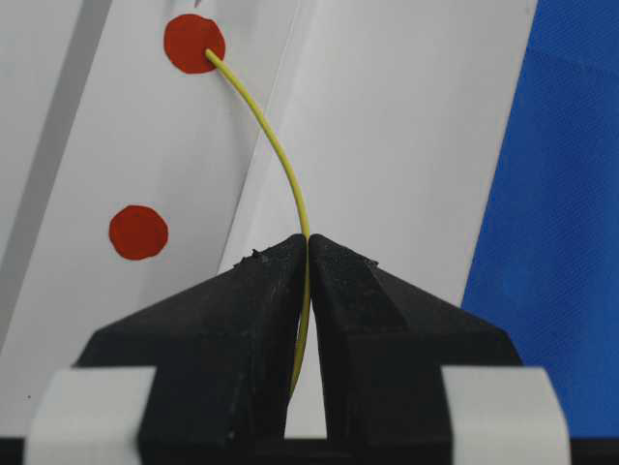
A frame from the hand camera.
Q: What's the camera's distance to the spot at (x=20, y=137)?
A: 0.195 m
Q: which is nearer, the spot at (x=506, y=64) or the spot at (x=192, y=37)
A: The spot at (x=192, y=37)
Q: How far off is the spot at (x=604, y=252) from whoever took this picture?
A: 0.230 m
Q: Which is farther from the spot the photo was taken from, the spot at (x=436, y=156) or the spot at (x=400, y=289)?
A: The spot at (x=436, y=156)
Q: I want to know how far the spot at (x=492, y=23) is from the camera.
A: 0.225 m
Q: The spot at (x=604, y=252) and the spot at (x=20, y=137): distance?
A: 0.210 m
